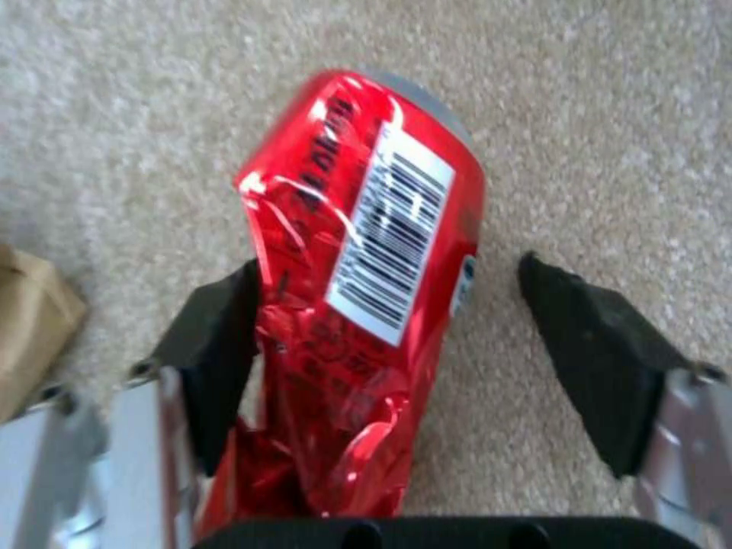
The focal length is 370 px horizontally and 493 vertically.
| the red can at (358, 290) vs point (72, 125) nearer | the red can at (358, 290) |
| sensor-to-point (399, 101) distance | 10 centimetres |
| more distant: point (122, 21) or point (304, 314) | point (122, 21) |
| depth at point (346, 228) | 10 centimetres |
